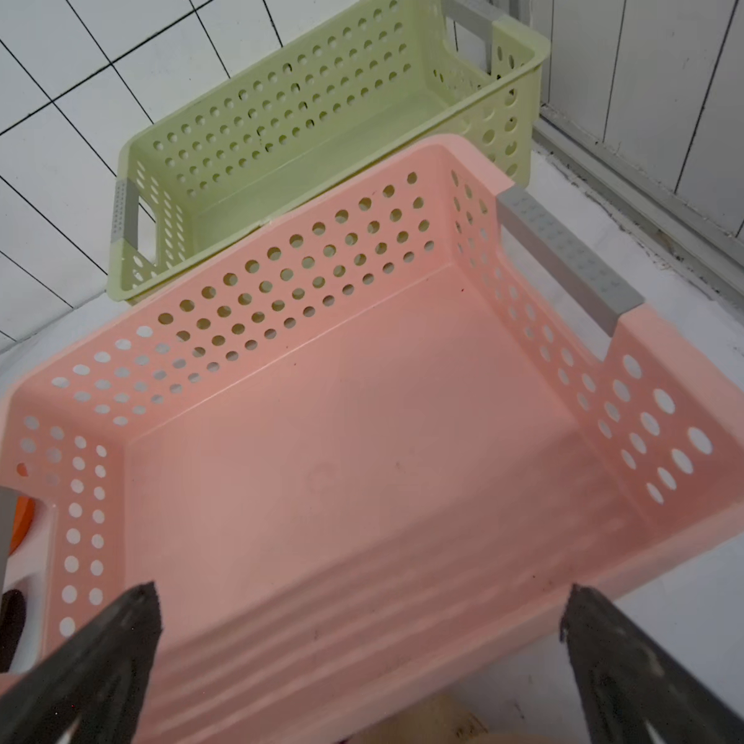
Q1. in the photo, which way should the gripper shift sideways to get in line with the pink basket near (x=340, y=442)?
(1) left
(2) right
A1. 1

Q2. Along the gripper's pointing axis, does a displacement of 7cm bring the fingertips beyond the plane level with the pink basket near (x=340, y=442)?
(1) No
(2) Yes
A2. 1

